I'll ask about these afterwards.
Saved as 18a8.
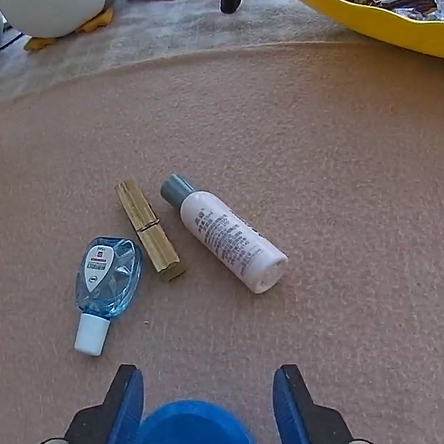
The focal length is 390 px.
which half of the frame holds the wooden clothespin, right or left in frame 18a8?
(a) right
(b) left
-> (b)
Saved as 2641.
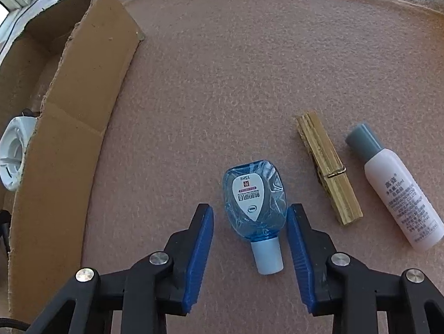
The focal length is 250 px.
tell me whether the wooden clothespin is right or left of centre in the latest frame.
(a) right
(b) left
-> (a)
